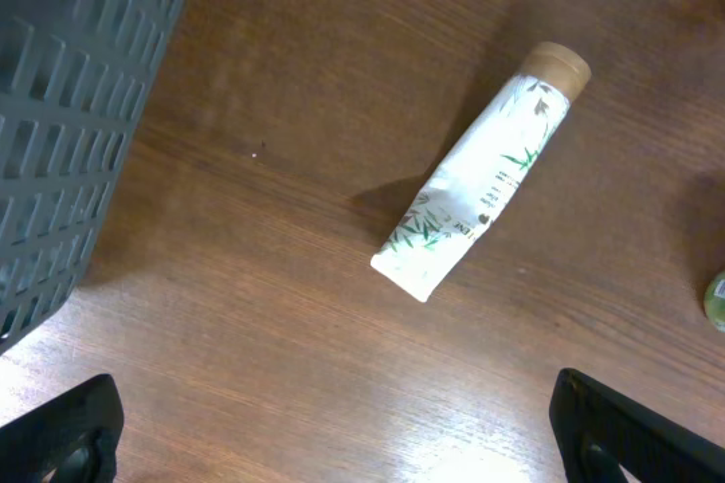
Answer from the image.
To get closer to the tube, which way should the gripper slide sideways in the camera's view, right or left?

right

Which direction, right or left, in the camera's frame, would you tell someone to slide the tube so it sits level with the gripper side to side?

left

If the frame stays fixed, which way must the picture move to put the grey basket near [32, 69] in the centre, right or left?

right

